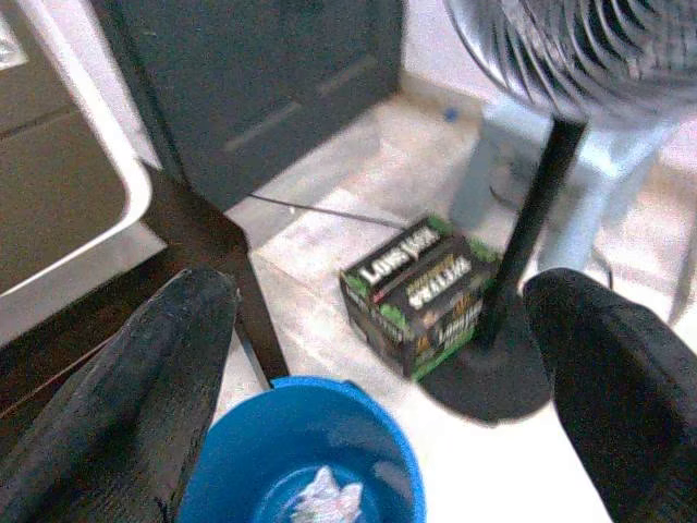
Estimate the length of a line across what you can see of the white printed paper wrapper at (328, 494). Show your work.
Actual size ≈ 9.4 cm
Edge pixels: (300, 494), (361, 494)
Size in pixels = 361 − 300 = 61 px
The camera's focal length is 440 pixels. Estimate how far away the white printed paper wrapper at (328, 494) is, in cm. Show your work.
Distance from the camera = focal length × actual size ÷ size in pixels = 440 × 9.4 ÷ 61 = 67.8 cm
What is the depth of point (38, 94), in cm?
26.1
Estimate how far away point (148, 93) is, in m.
0.825
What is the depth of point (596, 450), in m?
0.076
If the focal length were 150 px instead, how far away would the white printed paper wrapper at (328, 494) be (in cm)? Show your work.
Distance from the camera = focal length × actual size ÷ size in pixels = 150 × 9.4 ÷ 61 = 23.1 cm
